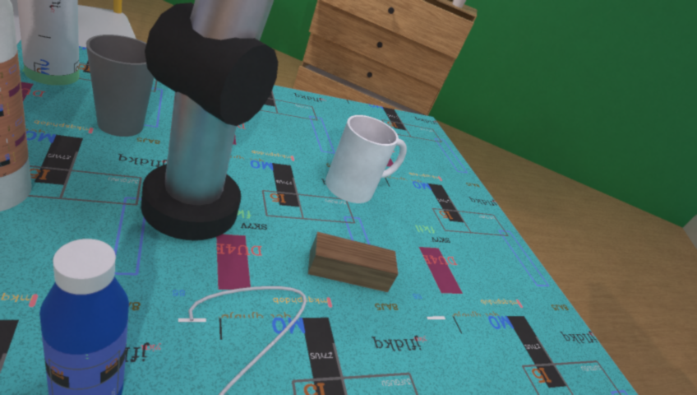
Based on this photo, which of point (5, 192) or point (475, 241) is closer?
point (5, 192)

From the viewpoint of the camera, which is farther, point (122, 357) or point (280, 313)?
point (280, 313)

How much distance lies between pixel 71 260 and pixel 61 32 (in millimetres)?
468

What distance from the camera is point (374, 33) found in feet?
6.714

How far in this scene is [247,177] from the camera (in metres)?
0.594

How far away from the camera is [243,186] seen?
577mm

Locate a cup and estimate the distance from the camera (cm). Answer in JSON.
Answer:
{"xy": [119, 83], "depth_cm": 52.1}

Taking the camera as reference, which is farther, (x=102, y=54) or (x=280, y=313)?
(x=102, y=54)

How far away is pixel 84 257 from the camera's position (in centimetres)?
24.9

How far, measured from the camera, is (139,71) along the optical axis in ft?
1.709

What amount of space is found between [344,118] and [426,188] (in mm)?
214

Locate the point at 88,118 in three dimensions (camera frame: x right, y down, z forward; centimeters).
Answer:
(-34.0, -10.4, 58.0)

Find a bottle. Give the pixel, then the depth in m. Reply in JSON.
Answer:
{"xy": [85, 322], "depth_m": 0.255}

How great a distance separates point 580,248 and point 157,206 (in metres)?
2.471

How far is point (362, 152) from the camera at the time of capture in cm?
58.1

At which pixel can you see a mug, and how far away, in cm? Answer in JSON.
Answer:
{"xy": [363, 159], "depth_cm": 58.6}

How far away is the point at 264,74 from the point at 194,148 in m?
0.098

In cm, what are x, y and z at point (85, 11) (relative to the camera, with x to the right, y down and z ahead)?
(-95.9, -67.7, 162.4)

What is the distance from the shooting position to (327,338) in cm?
43.7

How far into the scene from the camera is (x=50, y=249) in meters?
0.413
